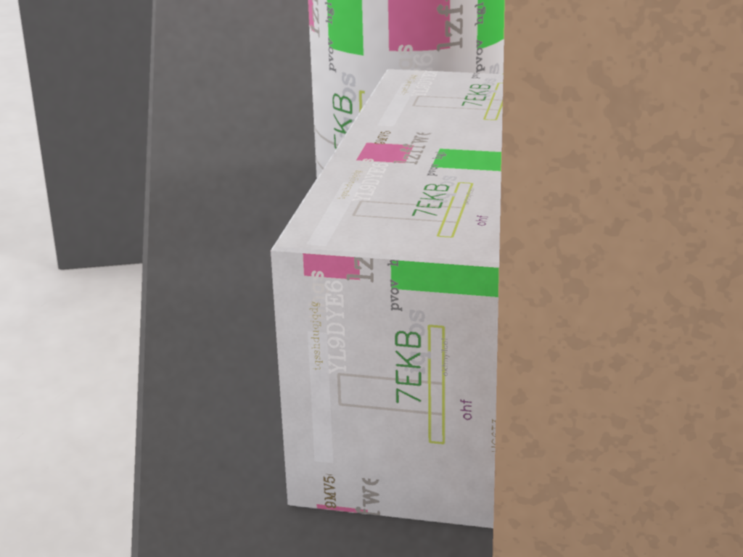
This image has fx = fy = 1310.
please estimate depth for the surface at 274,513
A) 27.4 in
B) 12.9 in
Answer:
B)
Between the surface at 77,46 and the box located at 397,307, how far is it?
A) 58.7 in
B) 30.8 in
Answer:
A)
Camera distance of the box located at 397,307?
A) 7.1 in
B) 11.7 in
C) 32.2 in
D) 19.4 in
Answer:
B)
